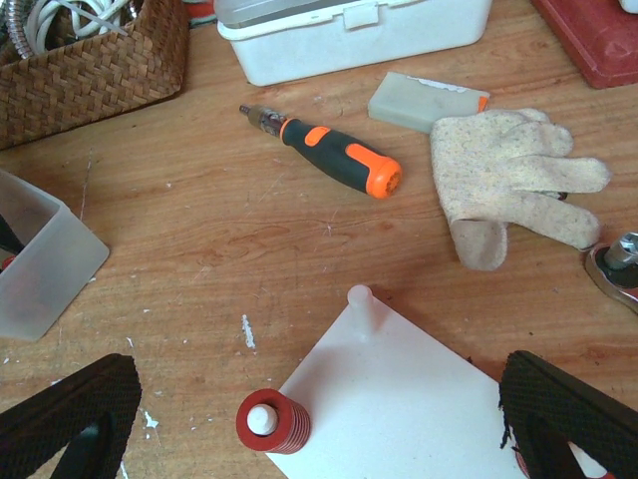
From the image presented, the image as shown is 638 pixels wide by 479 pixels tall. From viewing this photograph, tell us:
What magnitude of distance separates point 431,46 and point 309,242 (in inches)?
9.62

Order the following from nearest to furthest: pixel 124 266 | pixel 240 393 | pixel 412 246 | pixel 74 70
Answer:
pixel 240 393
pixel 412 246
pixel 124 266
pixel 74 70

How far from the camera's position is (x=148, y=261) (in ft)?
1.101

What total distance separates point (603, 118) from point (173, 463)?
426mm

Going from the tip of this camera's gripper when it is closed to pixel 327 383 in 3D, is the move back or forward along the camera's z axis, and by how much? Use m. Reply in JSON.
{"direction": "forward", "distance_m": 0.150}

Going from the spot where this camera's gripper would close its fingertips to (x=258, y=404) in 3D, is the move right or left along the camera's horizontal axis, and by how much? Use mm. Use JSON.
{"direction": "left", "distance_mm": 29}

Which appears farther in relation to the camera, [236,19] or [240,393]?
[236,19]

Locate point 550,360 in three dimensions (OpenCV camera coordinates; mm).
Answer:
(149, 78, 243)

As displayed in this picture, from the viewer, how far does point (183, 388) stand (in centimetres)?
27.6

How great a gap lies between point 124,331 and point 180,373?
0.064 meters

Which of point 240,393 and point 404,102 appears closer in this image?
point 240,393

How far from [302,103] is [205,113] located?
0.352ft

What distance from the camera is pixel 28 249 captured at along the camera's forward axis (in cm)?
27.5

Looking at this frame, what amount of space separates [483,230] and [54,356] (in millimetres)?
339

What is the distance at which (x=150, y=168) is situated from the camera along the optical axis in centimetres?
39.2

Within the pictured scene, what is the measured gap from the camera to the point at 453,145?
31.3 centimetres

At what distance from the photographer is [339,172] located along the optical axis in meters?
0.315

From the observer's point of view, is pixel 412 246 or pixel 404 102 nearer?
pixel 412 246

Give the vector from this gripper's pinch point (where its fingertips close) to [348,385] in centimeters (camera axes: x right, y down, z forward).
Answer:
(2.0, 6.0, 14.7)

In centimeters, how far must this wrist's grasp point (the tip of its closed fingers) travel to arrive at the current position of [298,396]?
16.4

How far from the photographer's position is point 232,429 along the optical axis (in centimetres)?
25.7

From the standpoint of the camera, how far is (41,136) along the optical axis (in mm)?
436

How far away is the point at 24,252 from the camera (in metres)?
0.273

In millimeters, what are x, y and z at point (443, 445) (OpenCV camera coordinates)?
(72, 118, 218)

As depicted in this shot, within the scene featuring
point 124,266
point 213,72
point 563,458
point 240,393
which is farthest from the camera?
point 213,72

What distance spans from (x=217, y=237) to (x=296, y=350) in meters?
0.124

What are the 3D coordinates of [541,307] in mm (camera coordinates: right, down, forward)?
(153, 47, 260)
